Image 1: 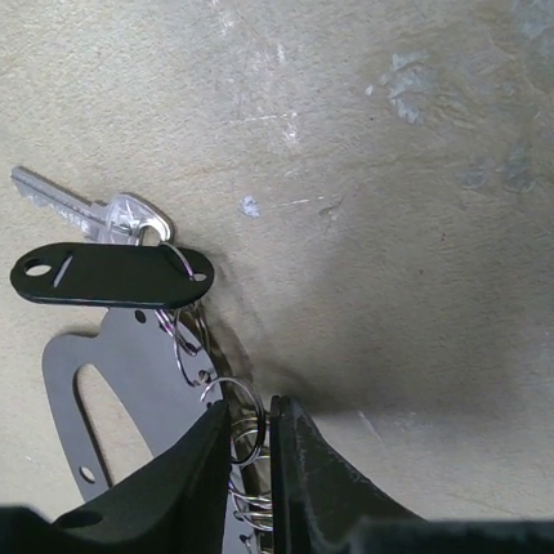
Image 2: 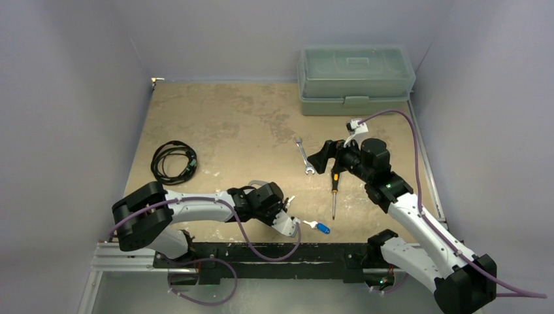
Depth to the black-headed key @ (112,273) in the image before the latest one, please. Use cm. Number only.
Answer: 13.2
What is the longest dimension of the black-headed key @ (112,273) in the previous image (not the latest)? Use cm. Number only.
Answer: 4.8
